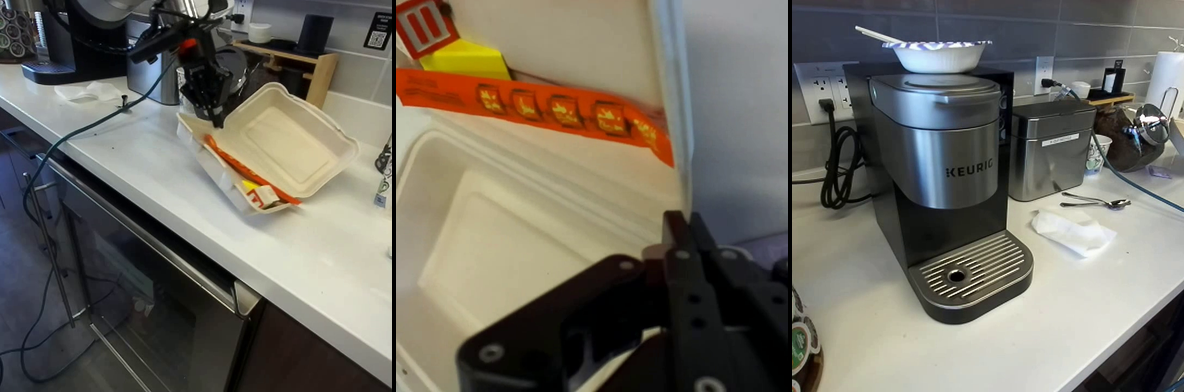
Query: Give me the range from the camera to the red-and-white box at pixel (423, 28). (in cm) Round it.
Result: 22
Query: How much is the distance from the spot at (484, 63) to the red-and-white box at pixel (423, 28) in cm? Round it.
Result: 4
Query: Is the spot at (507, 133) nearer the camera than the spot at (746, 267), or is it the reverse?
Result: spot at (746, 267)
